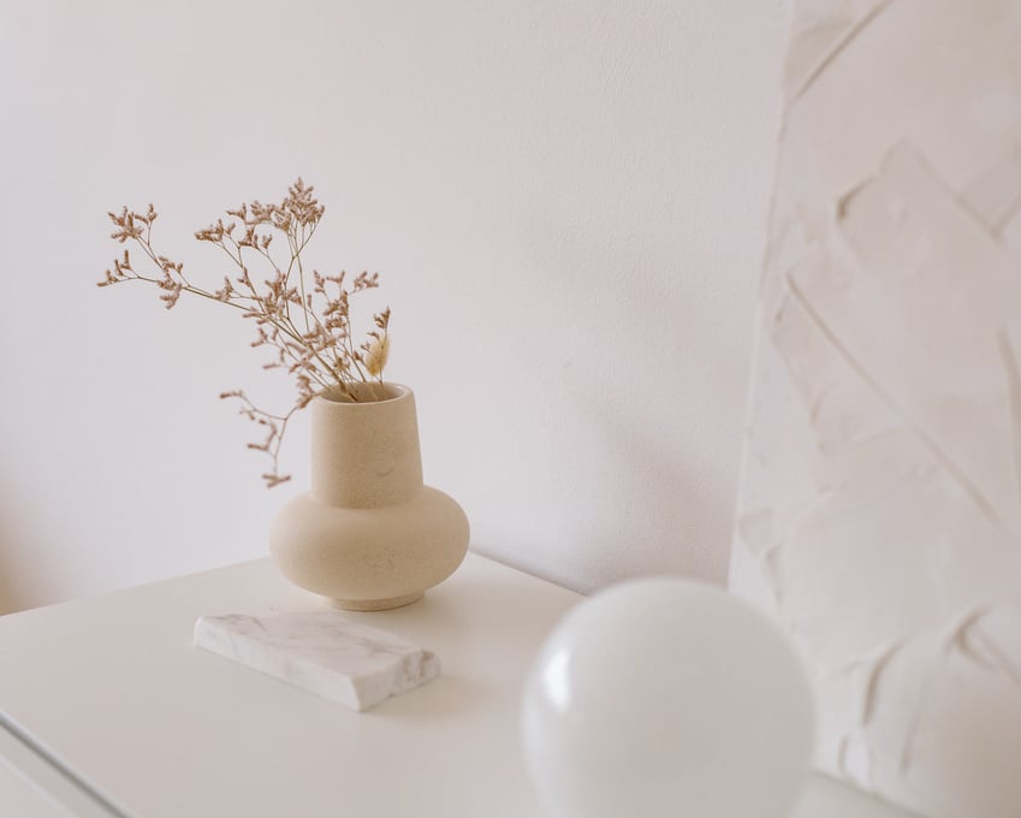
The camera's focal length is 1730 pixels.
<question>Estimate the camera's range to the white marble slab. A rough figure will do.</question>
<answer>~1.2 m</answer>
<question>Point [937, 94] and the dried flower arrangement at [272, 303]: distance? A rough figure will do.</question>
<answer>~0.5 m</answer>
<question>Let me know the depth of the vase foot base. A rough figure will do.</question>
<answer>~1.3 m</answer>
